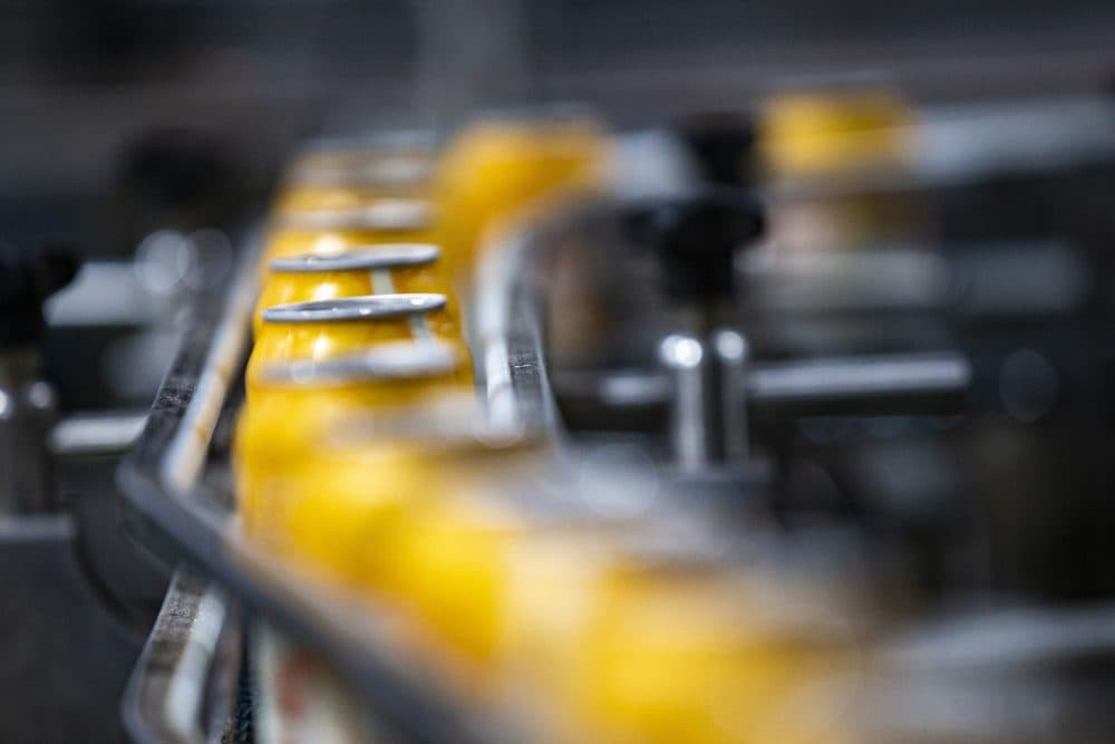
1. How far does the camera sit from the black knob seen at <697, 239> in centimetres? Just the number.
100.1
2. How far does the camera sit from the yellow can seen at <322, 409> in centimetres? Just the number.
68.7
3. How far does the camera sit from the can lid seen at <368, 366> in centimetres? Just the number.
69.4
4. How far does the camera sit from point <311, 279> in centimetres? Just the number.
80.4
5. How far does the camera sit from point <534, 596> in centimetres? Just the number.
54.6
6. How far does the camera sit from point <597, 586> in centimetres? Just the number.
53.4
